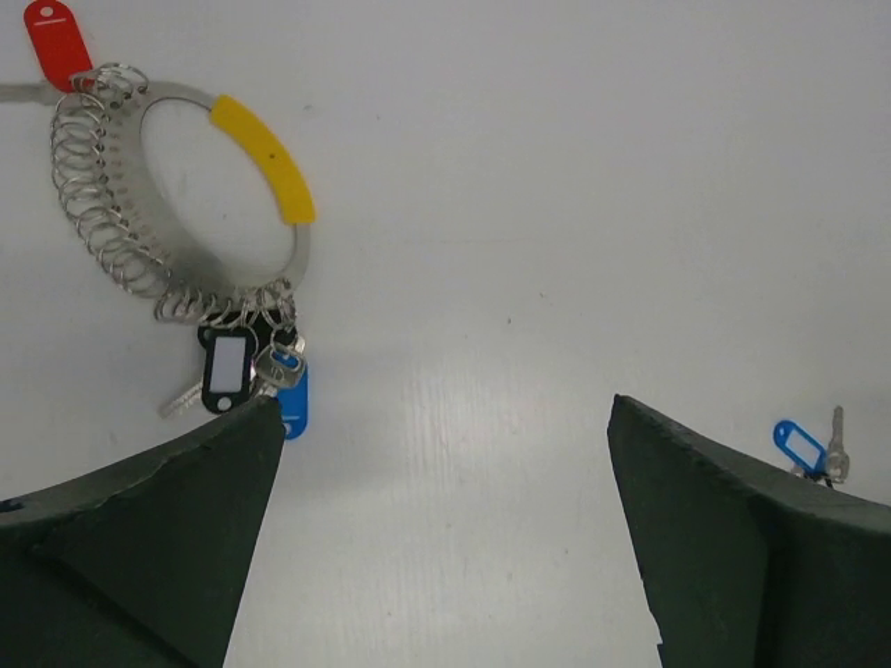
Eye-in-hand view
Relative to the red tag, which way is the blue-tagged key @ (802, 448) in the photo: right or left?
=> Right.
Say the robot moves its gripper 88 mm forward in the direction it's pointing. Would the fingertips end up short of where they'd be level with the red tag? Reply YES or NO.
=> YES.
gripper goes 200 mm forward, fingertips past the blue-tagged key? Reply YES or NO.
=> YES.
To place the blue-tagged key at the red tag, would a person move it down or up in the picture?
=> Up.
